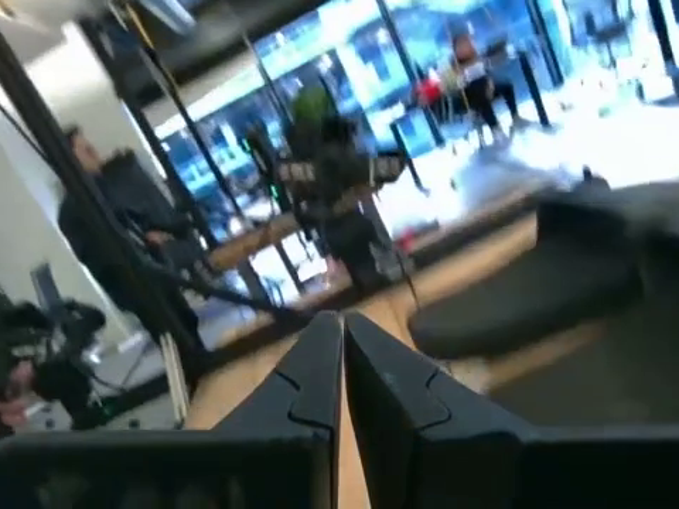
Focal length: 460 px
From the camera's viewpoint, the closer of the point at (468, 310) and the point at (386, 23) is the point at (468, 310).
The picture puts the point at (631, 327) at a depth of 25.6 cm.
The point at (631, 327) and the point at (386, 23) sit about 340.4 cm from each other.
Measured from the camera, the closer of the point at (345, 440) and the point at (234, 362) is the point at (345, 440).
